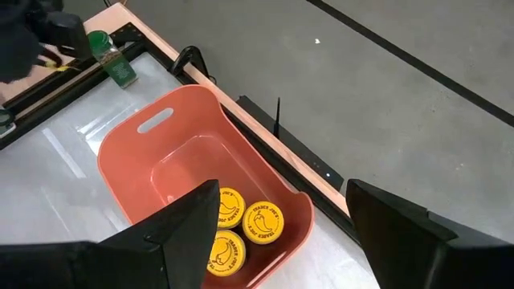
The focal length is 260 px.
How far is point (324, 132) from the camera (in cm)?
149.1
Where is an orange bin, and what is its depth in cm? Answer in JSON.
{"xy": [177, 147], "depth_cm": 46.9}
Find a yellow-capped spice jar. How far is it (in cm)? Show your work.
Location: (263, 219)
Edge pixels: (263, 201), (263, 244)
Size in pixels = 244 - 201 = 43 px
Physical size ≈ 5.2 cm
Depth = focal length × physical size / size in pixels = 260 × 5.2 / 43 = 31.4 cm
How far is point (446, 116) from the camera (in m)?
1.531
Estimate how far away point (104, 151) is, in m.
0.350
